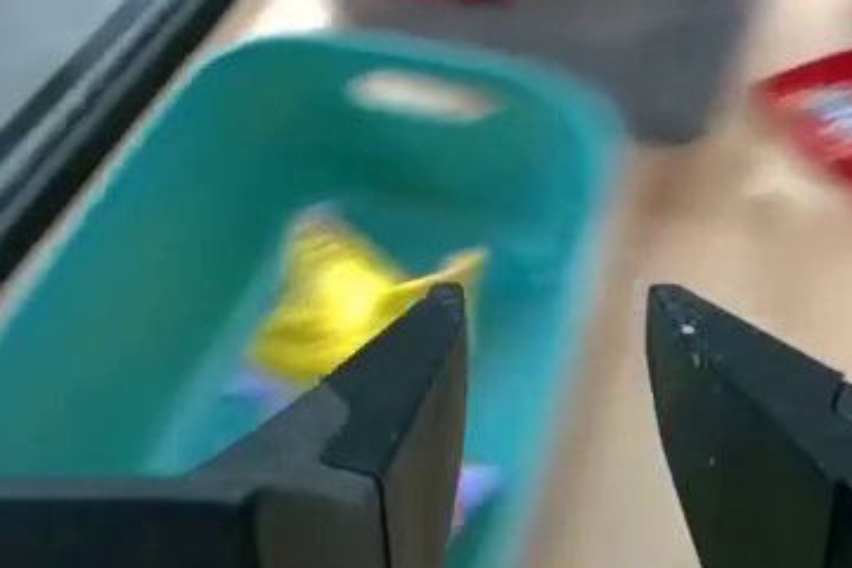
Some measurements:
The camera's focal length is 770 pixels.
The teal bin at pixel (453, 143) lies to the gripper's left.
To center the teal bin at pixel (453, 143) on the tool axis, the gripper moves 2.4 centimeters left and 2.4 centimeters down.
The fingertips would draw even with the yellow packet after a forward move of 12.5 centimeters.
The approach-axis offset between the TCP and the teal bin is 16.3 centimeters.
